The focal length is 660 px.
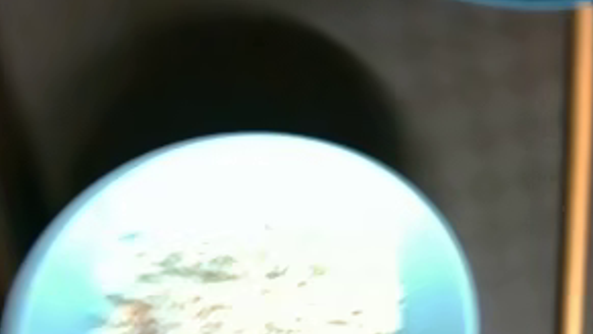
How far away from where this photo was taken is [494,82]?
0.214 m

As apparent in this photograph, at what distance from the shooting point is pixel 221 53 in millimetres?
203

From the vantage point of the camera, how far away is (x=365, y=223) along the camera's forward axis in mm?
202

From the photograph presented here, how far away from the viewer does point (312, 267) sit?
20.8 centimetres

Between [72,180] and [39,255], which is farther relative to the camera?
[72,180]

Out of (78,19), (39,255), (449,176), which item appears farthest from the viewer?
(449,176)

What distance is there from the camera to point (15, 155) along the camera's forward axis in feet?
0.665

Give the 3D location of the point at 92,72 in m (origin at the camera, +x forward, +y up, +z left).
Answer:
(0.200, 0.027, 0.056)

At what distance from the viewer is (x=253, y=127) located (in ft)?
0.683

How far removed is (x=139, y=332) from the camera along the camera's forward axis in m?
0.202

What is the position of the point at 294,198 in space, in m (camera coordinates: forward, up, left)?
(0.200, -0.010, 0.000)

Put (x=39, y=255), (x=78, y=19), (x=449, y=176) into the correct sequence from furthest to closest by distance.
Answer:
(x=449, y=176), (x=78, y=19), (x=39, y=255)

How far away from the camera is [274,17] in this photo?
0.666 feet

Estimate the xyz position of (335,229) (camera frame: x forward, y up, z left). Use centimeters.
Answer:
(20.4, -1.9, -1.3)

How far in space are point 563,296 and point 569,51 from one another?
0.292 feet

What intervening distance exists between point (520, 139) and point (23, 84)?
6.02 inches

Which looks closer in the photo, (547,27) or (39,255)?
(39,255)

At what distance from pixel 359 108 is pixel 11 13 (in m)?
0.100

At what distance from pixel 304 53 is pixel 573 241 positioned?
0.383 feet

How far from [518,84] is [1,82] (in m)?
0.155

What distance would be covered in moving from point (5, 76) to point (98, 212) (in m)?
0.054

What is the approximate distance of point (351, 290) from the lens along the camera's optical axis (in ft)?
0.690
